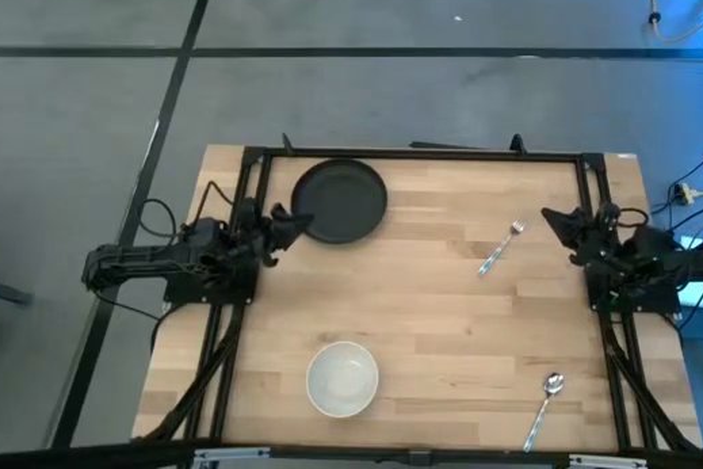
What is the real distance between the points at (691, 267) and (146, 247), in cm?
109.7
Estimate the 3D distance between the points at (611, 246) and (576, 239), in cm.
7.3
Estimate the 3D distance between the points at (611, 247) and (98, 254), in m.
1.062
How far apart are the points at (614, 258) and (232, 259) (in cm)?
74.9
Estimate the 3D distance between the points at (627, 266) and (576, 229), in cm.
12.8
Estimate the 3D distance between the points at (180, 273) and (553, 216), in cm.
78.7
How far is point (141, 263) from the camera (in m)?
0.861
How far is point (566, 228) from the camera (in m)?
0.848
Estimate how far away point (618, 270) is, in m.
0.852
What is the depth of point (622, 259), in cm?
83.8
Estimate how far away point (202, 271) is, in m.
0.870
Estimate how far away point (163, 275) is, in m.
0.933
